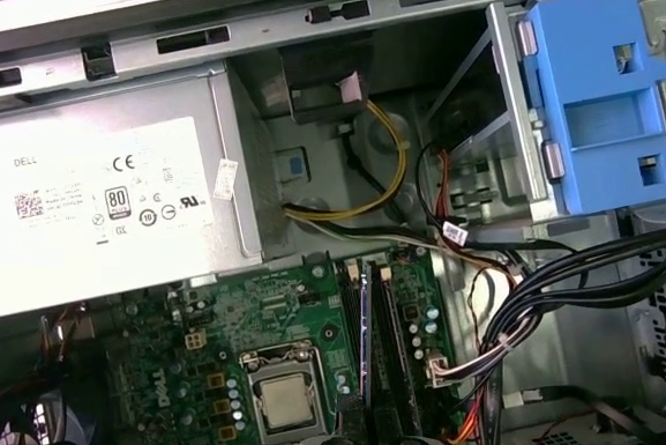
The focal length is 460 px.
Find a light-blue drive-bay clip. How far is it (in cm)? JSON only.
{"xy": [596, 90], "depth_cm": 16.8}
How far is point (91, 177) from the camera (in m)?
0.18
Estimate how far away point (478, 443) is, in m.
0.27
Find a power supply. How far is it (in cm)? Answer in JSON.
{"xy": [100, 199], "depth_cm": 17.7}
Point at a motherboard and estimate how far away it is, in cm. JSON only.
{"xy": [204, 346], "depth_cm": 31.6}
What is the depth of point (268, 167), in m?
0.26
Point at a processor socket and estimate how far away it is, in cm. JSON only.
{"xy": [286, 400], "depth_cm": 31.0}
